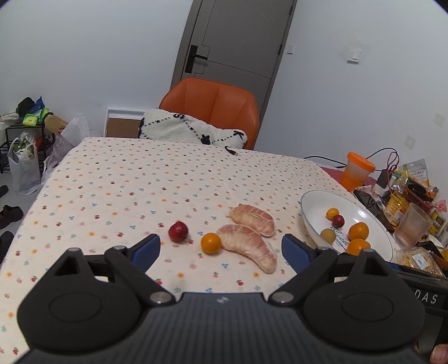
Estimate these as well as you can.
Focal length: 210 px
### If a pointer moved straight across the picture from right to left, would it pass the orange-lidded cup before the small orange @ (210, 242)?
yes

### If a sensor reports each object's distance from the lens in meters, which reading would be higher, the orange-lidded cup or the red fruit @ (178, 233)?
the orange-lidded cup

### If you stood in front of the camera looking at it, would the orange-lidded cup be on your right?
no

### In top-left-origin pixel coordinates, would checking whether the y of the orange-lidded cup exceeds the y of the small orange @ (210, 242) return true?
no

